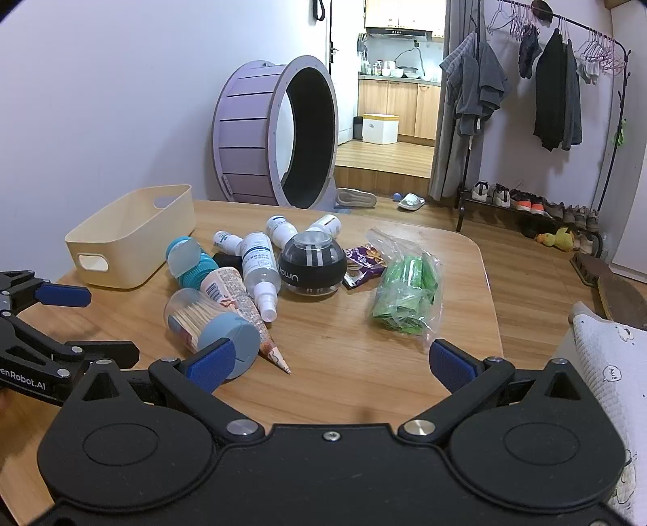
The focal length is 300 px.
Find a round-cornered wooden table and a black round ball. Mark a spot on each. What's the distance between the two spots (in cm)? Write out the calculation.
Round-cornered wooden table: at (344, 344), depth ≈ 26.0 cm
Black round ball: at (313, 267), depth ≈ 28.8 cm
Difference across the image ≈ 7.3 cm
Depth difference = 28.8 − 26.0 = 2.8 cm
Straight-line distance = √(difference across the image² + depth difference²) = √(7.3² + 2.8²) = 7.8 cm
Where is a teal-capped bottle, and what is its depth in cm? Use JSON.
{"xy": [190, 263], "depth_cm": 27.2}
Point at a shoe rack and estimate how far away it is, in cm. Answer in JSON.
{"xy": [500, 207], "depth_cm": 157.9}
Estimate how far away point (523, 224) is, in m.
1.682
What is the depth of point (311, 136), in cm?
171.0
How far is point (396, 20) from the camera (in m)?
2.633
